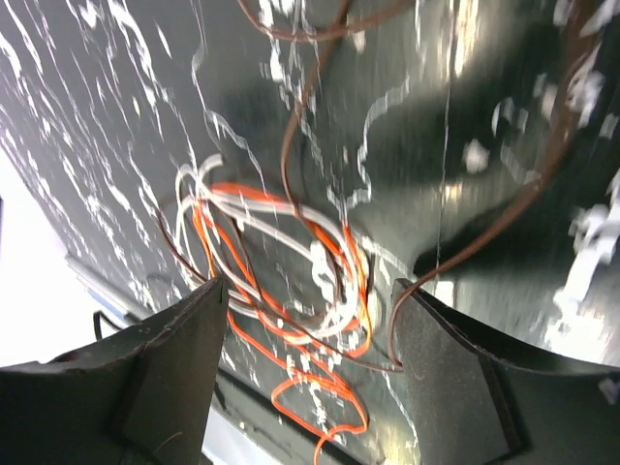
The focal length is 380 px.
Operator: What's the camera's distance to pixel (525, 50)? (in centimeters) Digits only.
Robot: 8.7
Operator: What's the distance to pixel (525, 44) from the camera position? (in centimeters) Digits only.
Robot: 8.7
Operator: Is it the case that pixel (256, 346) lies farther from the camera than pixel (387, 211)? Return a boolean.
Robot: True
